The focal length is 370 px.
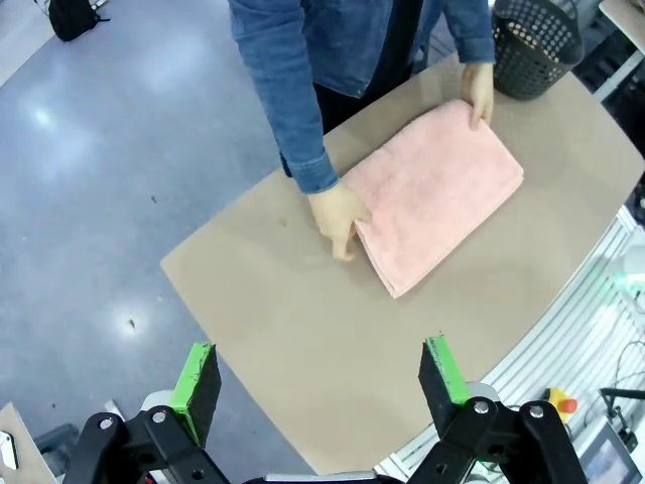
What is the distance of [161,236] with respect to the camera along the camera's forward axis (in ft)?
5.425

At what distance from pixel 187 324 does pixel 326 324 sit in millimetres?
1089

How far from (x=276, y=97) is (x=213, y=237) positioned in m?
0.339

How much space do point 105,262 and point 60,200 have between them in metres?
0.540

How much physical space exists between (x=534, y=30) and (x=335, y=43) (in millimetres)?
592

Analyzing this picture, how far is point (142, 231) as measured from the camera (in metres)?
1.663

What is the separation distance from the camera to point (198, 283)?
2.325ft

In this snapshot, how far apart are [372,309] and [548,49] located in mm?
815

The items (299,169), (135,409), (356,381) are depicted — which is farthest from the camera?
(135,409)

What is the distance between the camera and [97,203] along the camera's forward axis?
170.6 cm

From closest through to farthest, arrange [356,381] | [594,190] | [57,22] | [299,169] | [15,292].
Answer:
[299,169] < [356,381] < [594,190] < [15,292] < [57,22]

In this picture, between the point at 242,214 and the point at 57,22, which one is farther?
the point at 57,22

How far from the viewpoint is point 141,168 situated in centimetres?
173.9

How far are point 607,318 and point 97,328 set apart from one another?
208.4 cm

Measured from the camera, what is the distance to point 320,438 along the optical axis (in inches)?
25.15

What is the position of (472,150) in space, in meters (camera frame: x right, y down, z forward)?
(0.313, -0.201, 0.700)

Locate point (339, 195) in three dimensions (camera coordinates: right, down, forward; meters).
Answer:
(0.028, -0.084, 0.582)

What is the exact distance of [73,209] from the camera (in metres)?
1.705

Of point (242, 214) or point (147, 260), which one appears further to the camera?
point (147, 260)

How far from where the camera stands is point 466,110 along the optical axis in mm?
705

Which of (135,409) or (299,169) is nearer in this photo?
(299,169)

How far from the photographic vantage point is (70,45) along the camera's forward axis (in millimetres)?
2005

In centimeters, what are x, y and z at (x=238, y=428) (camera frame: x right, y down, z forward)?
(-37.5, 81.2, 148.6)
